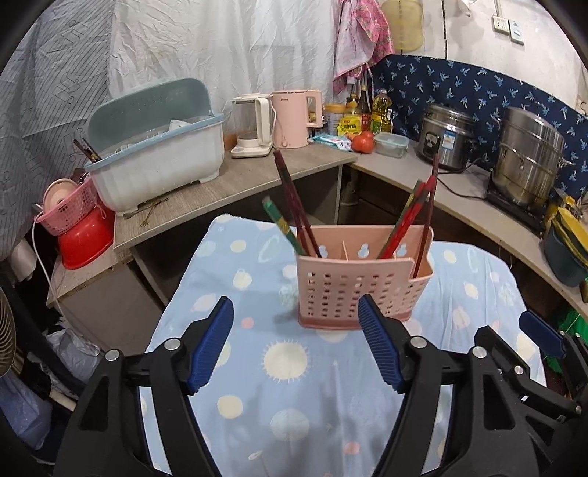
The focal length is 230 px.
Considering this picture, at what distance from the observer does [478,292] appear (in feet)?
1.082

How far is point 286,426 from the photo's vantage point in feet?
0.690

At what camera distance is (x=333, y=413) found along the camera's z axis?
8.73 inches

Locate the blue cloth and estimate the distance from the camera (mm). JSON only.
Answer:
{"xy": [294, 404], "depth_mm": 235}

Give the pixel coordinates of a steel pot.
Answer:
[529,161]

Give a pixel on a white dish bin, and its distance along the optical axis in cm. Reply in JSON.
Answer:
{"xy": [158, 158], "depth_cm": 46.4}

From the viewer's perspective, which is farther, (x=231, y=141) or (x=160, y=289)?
(x=231, y=141)

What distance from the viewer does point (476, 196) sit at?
1.989 ft

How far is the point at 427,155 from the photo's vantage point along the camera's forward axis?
0.788m

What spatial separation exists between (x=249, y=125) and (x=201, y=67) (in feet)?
1.078

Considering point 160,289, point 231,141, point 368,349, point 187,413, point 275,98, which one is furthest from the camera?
point 231,141

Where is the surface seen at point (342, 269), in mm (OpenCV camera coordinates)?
(53, 35, 244)

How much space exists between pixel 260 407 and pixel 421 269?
0.966 feet

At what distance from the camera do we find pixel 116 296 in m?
0.493

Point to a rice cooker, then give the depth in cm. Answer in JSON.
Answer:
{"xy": [447, 136], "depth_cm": 67.5}

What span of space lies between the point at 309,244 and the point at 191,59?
0.787 meters

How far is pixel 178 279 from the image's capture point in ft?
2.516

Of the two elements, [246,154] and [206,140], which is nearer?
[206,140]

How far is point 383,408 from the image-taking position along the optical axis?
0.217 metres

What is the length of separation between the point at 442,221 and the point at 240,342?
70.1 centimetres

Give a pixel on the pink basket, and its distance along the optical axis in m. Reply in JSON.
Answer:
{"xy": [362, 283], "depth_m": 0.256}

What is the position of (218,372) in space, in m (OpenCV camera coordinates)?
(-0.108, 0.190, 0.267)
